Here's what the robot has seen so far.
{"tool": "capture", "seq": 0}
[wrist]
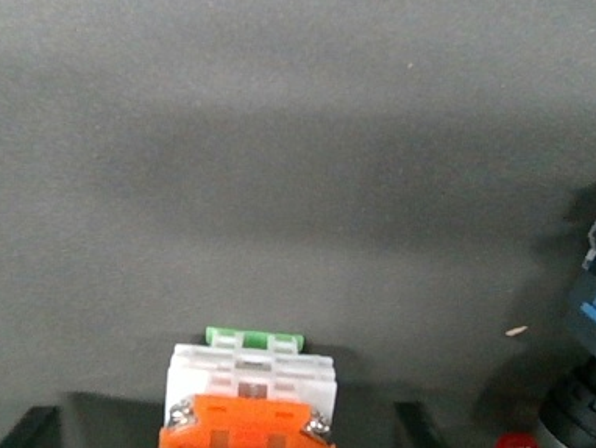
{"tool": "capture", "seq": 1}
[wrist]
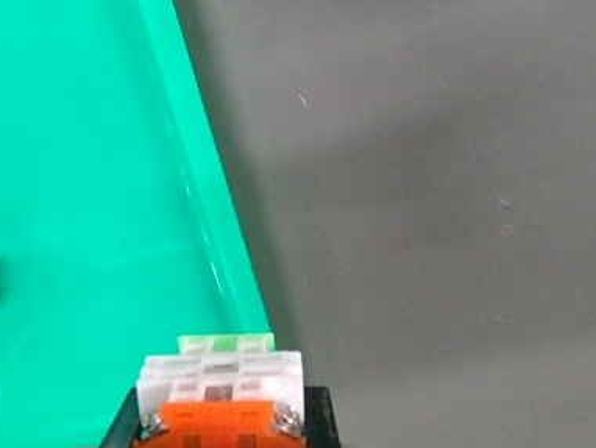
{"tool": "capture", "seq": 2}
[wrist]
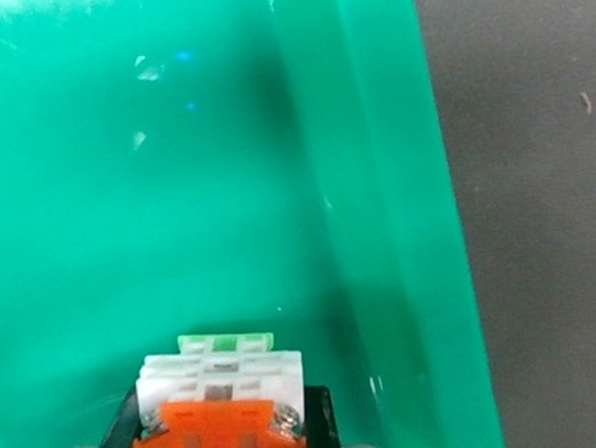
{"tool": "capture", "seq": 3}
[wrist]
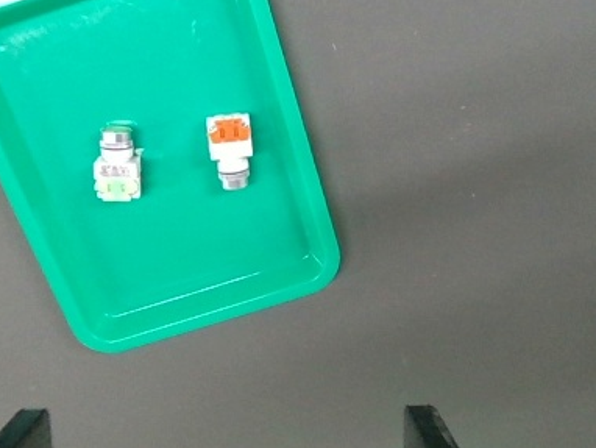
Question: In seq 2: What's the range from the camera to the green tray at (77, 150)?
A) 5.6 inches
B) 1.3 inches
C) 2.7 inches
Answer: A

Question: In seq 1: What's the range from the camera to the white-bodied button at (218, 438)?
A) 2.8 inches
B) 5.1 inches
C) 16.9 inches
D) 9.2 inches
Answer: B

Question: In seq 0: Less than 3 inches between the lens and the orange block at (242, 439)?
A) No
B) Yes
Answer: A

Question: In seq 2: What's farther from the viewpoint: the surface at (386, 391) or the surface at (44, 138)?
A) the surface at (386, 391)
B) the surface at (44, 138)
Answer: A

